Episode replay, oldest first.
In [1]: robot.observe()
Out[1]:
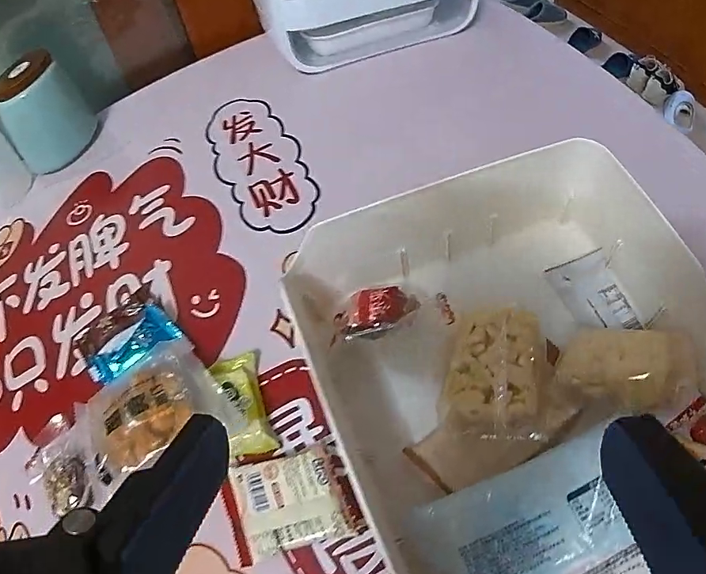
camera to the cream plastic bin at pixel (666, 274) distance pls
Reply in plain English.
It's 28.3 cm away.
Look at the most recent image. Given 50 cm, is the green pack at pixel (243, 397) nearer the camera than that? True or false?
true
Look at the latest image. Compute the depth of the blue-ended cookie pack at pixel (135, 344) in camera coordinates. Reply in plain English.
I'd say 35.0 cm.
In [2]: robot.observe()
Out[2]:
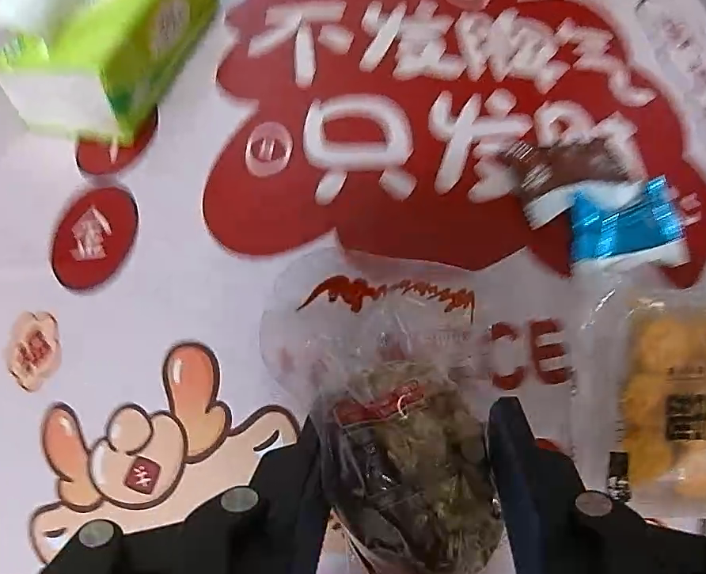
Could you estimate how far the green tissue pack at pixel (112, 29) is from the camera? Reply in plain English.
Looks like 20.7 cm.
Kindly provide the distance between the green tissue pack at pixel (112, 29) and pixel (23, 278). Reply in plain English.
I get 14.0 cm.
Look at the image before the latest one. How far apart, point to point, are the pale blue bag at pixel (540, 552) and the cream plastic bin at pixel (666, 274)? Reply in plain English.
About 20.1 cm apart.
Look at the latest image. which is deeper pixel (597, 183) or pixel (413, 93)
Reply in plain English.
Pixel (413, 93) is farther.
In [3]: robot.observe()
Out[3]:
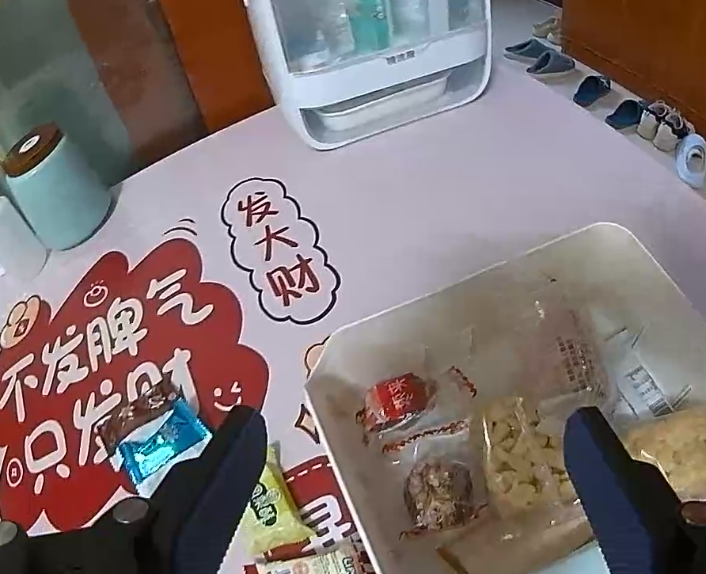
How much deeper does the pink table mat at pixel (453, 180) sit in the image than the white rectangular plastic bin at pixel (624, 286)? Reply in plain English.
16.9 cm behind.
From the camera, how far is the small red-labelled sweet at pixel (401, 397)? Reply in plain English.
About 31.5 cm.
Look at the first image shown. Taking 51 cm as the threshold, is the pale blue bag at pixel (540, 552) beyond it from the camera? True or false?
false
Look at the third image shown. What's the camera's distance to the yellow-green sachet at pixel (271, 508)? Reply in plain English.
About 30.8 cm.
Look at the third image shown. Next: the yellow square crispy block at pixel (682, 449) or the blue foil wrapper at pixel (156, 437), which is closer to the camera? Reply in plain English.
the yellow square crispy block
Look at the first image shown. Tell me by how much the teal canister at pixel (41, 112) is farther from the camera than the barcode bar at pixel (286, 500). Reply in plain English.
About 17.5 cm.
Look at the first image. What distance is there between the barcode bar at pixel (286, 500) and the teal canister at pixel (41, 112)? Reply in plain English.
Estimated: 50.3 cm.
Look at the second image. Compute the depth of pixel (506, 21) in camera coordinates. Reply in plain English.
Its depth is about 31.1 cm.
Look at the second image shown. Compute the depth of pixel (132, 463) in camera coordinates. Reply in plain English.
Maybe 19.5 cm.
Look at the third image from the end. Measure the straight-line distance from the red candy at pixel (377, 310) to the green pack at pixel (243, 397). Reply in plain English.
About 11.3 cm, straight-line.
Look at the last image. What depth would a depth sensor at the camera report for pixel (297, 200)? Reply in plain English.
I'd say 51.4 cm.
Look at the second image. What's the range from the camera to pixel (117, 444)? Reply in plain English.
The depth is 19.7 cm.
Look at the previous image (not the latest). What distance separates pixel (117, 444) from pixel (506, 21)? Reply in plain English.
Just about 36.5 cm.
